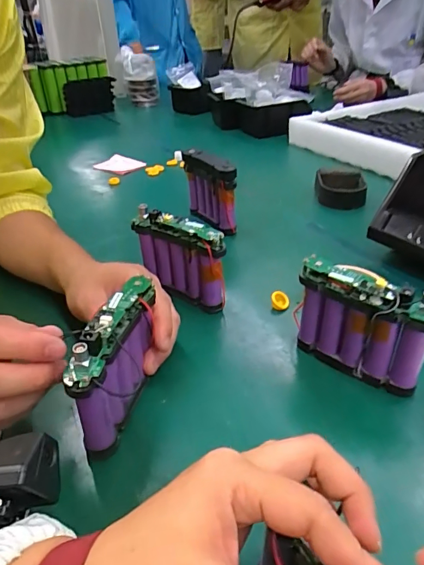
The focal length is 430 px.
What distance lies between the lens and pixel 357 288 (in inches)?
13.46

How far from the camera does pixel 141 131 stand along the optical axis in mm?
1240

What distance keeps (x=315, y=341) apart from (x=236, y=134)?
0.822 meters

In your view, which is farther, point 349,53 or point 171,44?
point 171,44

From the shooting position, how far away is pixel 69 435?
360 millimetres

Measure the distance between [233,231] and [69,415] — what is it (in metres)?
0.345

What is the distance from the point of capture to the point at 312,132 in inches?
36.88

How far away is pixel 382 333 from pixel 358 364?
4.3 cm

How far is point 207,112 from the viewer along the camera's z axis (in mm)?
1263

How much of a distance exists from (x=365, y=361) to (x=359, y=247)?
9.77 inches

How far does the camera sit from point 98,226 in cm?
81.8

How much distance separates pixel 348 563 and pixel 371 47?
1.593 m

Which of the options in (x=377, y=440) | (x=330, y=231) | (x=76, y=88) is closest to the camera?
(x=377, y=440)

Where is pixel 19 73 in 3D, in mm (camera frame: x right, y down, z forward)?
(-236, -257, 525)

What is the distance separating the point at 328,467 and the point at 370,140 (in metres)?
0.794

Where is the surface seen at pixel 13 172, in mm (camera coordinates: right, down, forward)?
(-249, -137, 535)

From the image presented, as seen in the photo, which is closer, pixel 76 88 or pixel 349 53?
pixel 76 88

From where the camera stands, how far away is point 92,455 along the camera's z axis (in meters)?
0.308

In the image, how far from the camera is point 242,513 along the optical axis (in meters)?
0.168

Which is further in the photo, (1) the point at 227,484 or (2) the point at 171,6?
(2) the point at 171,6

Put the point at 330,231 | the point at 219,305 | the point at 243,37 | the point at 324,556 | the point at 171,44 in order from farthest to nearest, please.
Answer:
the point at 243,37 > the point at 171,44 > the point at 330,231 > the point at 219,305 > the point at 324,556

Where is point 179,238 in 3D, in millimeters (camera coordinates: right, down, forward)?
(-33, -46, 441)

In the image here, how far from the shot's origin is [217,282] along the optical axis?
44.2 cm
